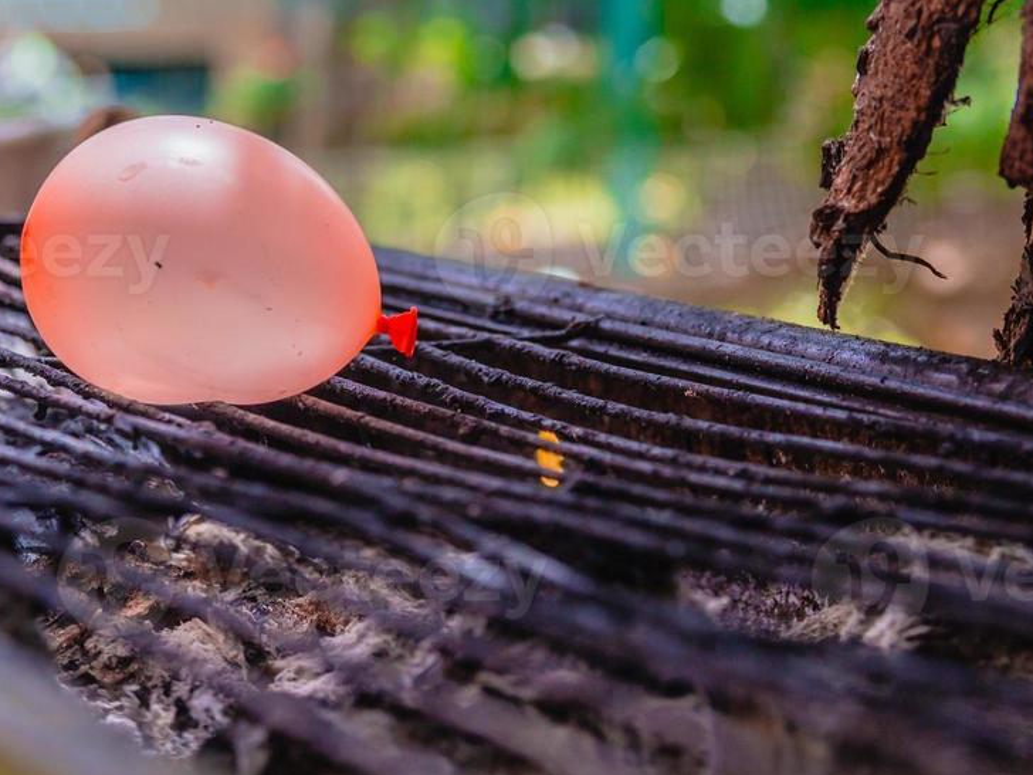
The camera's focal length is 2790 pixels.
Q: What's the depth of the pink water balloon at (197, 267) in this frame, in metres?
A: 0.623
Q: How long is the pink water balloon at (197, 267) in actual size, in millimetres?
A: 90
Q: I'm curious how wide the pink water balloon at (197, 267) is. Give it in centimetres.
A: 6.3
